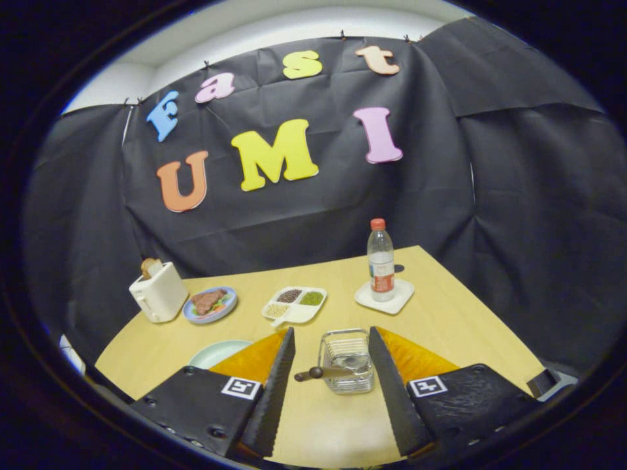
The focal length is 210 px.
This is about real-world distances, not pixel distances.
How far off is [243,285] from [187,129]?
2.987ft

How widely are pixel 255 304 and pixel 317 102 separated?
956 millimetres

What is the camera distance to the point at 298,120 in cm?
79.5

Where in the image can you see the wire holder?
(347, 360)

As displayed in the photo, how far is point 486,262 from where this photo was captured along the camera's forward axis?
732mm

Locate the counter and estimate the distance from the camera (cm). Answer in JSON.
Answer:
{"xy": [455, 313], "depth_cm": 35.4}

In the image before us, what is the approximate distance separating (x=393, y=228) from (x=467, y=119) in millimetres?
721

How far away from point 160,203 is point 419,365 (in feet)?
3.858

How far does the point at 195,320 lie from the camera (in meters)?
0.486

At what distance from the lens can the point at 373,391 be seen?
0.760 feet

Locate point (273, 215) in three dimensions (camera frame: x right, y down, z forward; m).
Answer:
(-0.172, -0.099, 0.901)

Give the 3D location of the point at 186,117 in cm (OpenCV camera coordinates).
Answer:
(-68.5, -69.6, 75.5)

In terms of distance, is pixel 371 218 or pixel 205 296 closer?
pixel 205 296

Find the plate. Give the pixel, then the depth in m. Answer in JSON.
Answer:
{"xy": [215, 353], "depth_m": 0.354}

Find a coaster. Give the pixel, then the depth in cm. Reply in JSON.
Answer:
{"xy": [383, 297], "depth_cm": 46.3}

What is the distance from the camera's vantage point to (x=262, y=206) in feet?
2.936

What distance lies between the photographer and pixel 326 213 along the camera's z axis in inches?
35.07

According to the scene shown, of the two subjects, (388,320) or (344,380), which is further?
(388,320)

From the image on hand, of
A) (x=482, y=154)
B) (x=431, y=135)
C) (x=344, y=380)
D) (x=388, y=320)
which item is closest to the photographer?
(x=344, y=380)

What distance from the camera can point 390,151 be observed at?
2.607ft

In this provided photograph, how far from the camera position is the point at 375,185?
0.849 meters
